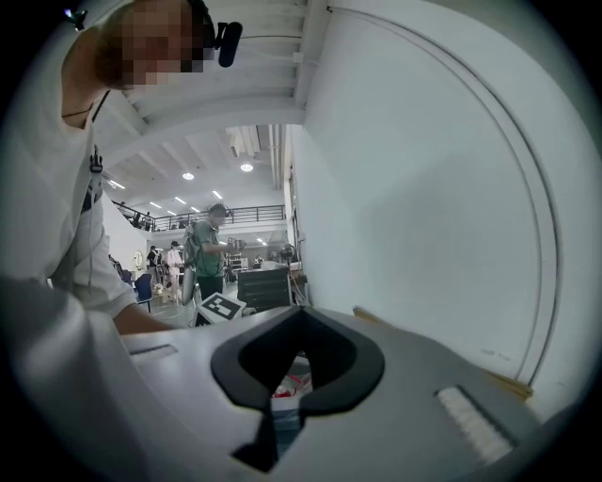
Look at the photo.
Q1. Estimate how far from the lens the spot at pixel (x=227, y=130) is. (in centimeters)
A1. 358.0 cm

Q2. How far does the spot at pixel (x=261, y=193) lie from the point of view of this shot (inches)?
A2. 229.3 in

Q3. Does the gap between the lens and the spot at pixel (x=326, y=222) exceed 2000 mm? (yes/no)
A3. No

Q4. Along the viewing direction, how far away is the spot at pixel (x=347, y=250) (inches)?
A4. 27.1 in

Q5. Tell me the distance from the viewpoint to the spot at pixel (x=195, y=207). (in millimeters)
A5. 5648 mm

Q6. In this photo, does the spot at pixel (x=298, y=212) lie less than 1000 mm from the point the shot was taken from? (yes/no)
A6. No

